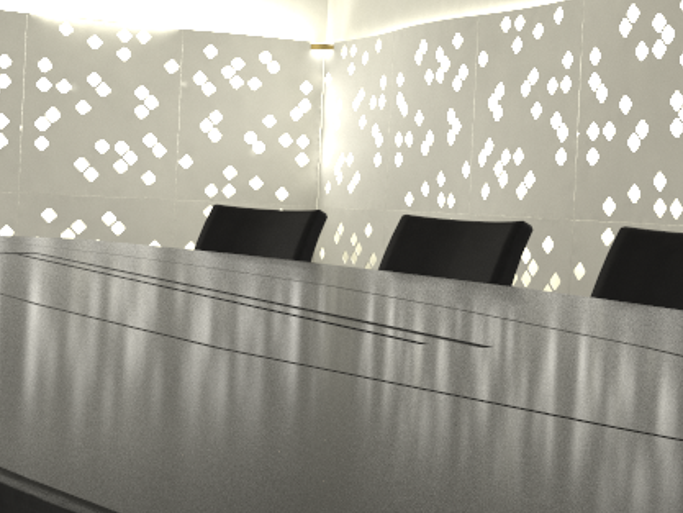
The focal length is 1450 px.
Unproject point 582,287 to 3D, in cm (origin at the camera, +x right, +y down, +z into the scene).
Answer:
(69, 9, 415)

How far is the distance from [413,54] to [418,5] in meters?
0.25

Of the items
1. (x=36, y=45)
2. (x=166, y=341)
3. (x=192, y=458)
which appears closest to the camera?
(x=192, y=458)

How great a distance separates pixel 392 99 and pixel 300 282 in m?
3.23

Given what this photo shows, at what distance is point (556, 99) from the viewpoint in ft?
14.1

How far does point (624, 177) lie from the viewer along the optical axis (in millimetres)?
4000

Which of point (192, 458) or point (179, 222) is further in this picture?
point (179, 222)

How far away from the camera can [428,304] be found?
5.75 ft

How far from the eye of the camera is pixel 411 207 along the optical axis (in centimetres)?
512

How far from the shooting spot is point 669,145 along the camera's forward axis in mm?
3820

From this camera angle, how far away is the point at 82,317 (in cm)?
134

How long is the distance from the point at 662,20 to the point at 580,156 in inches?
18.2

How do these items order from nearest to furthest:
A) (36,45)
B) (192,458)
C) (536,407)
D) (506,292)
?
(192,458) → (536,407) → (506,292) → (36,45)

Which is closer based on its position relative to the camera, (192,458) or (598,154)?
(192,458)

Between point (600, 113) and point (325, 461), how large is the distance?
355 centimetres

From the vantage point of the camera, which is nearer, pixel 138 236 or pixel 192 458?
pixel 192 458

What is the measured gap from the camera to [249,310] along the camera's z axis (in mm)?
1532

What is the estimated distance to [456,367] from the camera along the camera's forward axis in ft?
3.46

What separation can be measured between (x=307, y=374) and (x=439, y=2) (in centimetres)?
425

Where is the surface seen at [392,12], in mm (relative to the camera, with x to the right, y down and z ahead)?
(191, -915, 5416)

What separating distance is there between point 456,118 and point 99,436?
165 inches

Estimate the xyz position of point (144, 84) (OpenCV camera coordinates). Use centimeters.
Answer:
(-74, -65, 548)

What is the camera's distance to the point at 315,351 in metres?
1.13
